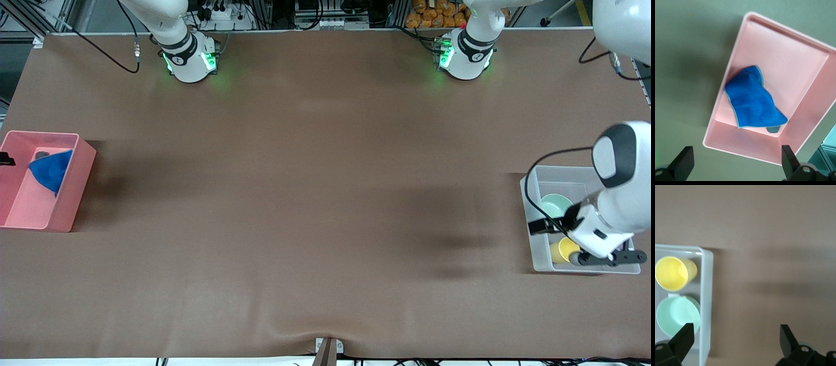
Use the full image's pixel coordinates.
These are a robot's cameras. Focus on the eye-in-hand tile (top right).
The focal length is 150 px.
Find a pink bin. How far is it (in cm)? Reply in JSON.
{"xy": [786, 58], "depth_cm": 37.4}
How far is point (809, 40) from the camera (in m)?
0.286
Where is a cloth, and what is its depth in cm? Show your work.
Location: (753, 100)
Edge pixels: (735, 75), (764, 127)
Span in the image = √((764 - 735)² + (127 - 75)²) = 60 px
True span ≈ 17.2 cm
Depth = focal length · true span / span in the image = 150 · 17.2 / 60 = 43.0 cm
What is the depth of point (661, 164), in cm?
55.0
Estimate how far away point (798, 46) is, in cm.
36.1
